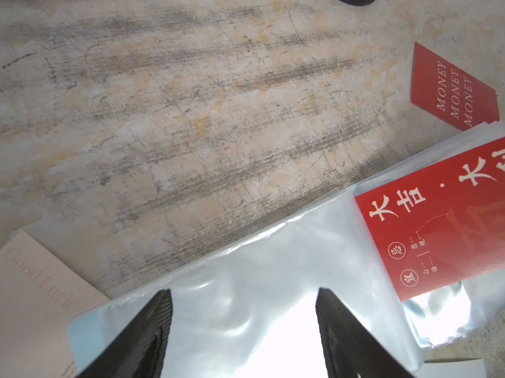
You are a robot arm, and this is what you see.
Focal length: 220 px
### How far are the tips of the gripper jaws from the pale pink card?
0.14 m.

